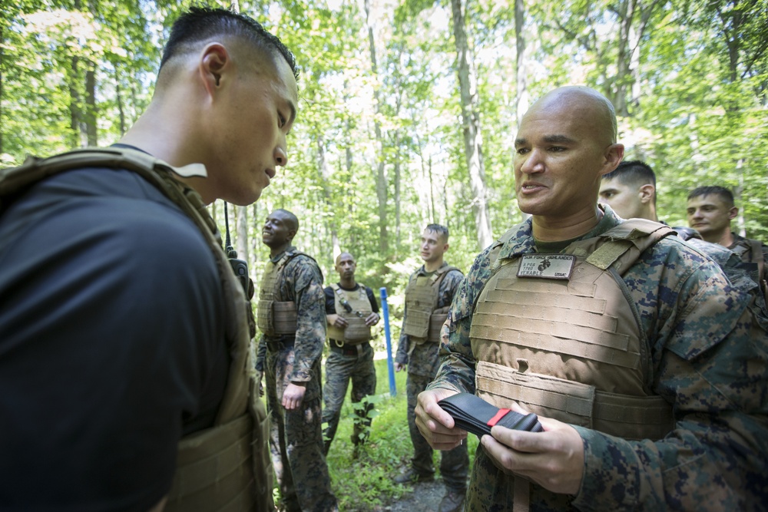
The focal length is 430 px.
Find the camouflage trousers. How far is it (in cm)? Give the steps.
Position in the image: (425, 452)
Endpoints: (405, 380), (459, 492)
Apparent size = √((459 − 405)² + (492 − 380)²) = 124 px
True size ≈ 78.6 cm
Depth = focal length × true size ÷ apparent size = 430 × 78.6 ÷ 124 = 272.6 cm
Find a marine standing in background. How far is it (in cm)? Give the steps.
Position in the image: (349, 351)
Endpoints: (350, 254), (353, 454)
Apparent size = √((353 − 350)² + (454 − 254)²) = 200 px
True size ≈ 149.0 cm
Depth = focal length × true size ÷ apparent size = 430 × 149.0 ÷ 200 = 320.4 cm
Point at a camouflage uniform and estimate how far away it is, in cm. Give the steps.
Position in the image: (418, 382)
Endpoints: (422, 265), (445, 486)
Apparent size = √((445 − 422)² + (486 − 265)²) = 222 px
True size ≈ 150.0 cm
Depth = focal length × true size ÷ apparent size = 430 × 150.0 ÷ 222 = 290.5 cm
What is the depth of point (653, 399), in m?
1.164
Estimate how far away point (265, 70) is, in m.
1.072
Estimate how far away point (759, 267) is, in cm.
210.1
